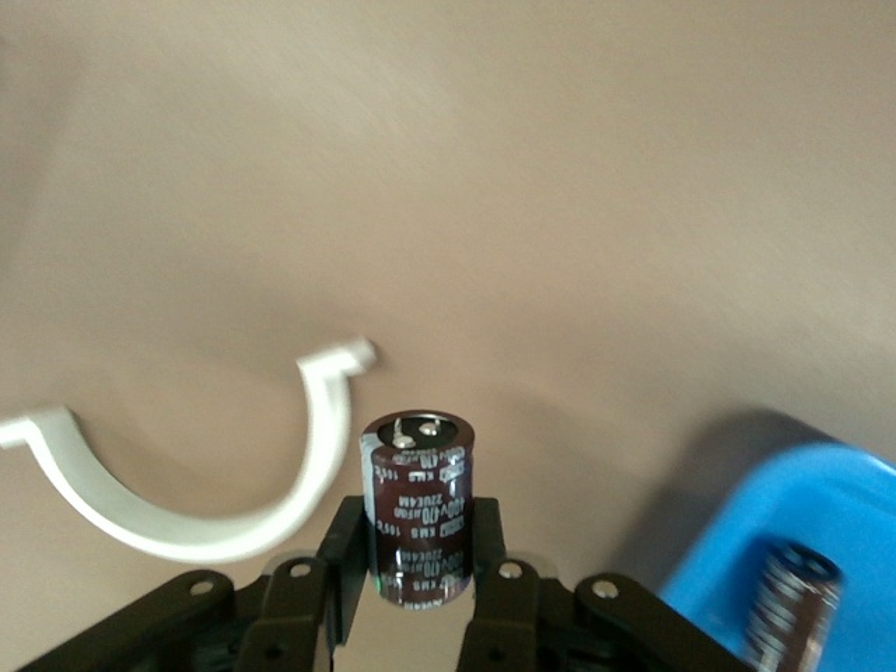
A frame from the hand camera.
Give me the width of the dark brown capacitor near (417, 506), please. Roughly 2.9cm.
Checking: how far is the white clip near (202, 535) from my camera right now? Roughly 28.9cm.
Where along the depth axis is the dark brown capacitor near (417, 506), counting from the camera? Roughly 13.9cm.
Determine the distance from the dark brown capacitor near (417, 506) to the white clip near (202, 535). Roughly 20.5cm.
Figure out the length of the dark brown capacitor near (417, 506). Roughly 5.4cm.
